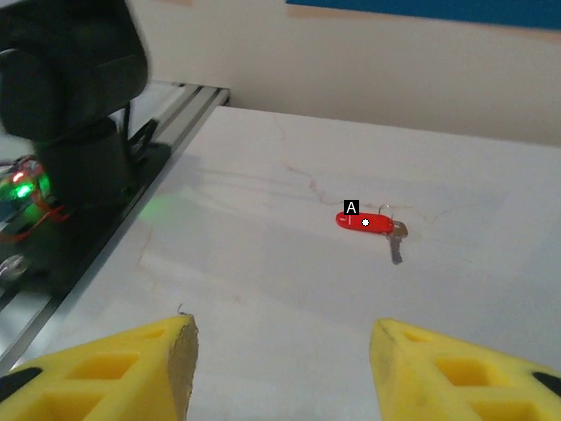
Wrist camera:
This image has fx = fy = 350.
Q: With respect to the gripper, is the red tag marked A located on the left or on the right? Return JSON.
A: {"result": "right"}
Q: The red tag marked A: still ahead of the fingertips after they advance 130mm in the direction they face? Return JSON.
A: {"result": true}
